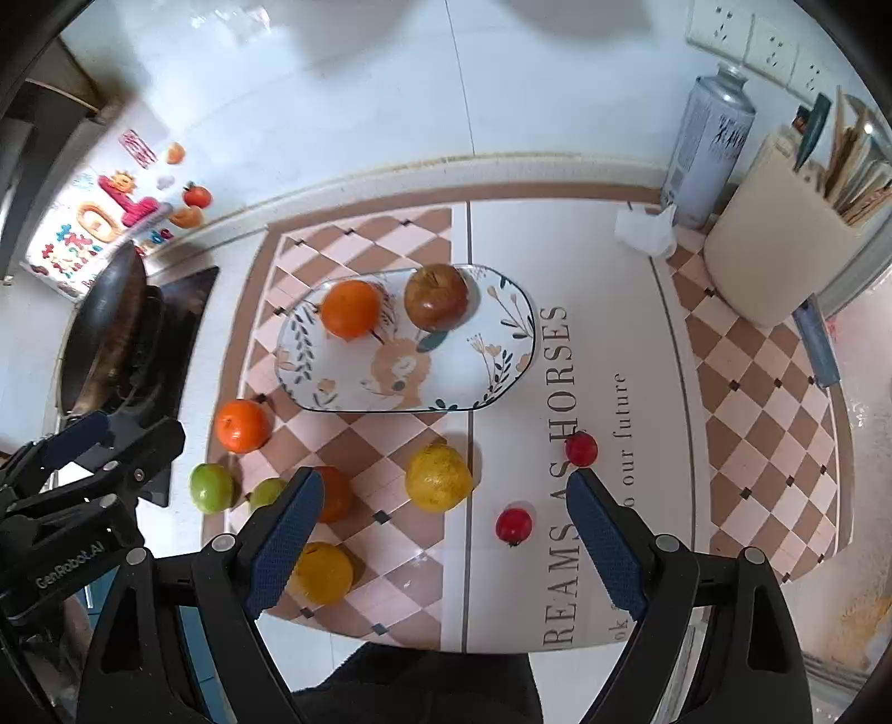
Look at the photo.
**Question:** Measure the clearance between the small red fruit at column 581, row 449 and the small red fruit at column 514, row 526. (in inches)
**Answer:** 2.3

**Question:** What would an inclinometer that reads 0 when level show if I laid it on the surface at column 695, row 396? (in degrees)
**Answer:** 0

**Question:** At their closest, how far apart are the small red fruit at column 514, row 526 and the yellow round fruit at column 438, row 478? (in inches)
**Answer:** 1.3

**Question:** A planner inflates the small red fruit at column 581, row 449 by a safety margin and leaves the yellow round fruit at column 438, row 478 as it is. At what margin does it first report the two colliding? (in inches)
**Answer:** 3.4

